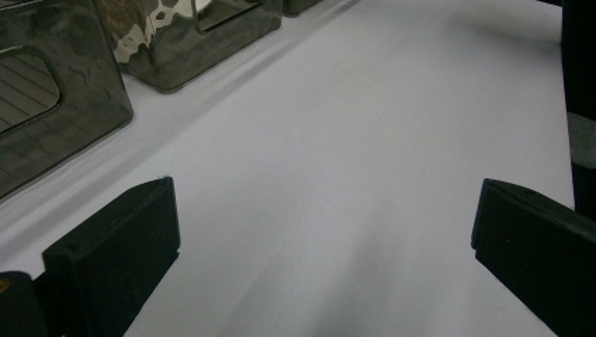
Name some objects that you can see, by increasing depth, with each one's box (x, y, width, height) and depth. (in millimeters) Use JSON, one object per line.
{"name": "transparent gray plastic bin", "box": [0, 0, 132, 199], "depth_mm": 147}
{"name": "transparent gray plastic bin", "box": [97, 0, 186, 93], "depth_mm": 188}

